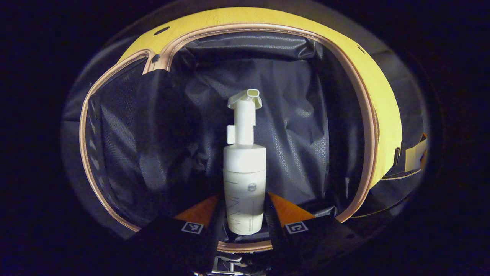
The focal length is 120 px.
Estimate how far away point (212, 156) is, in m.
0.167
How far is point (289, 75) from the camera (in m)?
0.161
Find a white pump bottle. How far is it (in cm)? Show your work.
Position in the image: (244, 167)
Opposite edges: (224, 161), (265, 161)
Span in the image = 265 - 224 = 41 px
True span: about 3.6 cm
Depth = focal length * true span / span in the image = 120 * 3.6 / 41 = 10.5 cm
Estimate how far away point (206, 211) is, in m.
0.083
